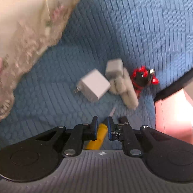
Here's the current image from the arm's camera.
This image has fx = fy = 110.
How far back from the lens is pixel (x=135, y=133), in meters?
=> 0.092 m from the camera.
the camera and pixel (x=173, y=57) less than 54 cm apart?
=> Yes.
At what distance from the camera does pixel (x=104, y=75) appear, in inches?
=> Estimated at 11.2 in.
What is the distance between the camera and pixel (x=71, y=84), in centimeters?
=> Depth: 22.3 cm.
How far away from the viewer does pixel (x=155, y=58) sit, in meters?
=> Approximately 0.261 m.
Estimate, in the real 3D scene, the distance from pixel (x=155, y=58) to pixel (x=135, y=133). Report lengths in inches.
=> About 9.9 in.
